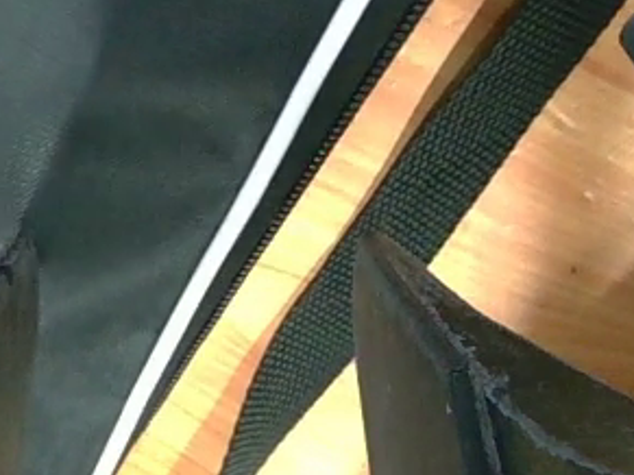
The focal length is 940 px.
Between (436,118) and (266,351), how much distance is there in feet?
0.232

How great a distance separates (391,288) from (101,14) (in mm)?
60

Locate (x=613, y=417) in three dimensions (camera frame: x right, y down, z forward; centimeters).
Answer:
(2.5, 1.5, 8.6)

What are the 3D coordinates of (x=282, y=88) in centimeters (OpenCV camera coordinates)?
(-0.6, -2.3, 14.1)

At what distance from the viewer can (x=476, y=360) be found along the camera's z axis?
98 mm

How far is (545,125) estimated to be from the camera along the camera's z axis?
0.632 ft

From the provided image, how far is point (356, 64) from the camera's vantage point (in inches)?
5.39

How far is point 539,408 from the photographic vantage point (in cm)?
8.7

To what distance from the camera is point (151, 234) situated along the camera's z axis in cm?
15.7

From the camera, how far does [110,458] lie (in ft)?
0.607

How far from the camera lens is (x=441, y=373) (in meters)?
0.098

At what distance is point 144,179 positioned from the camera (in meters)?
0.152

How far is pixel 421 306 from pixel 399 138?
0.089 metres

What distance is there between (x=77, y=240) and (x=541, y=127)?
95 millimetres

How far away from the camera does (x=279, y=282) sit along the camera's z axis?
0.219m

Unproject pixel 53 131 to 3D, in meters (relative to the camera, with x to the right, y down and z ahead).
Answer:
(-0.043, -0.017, 0.149)
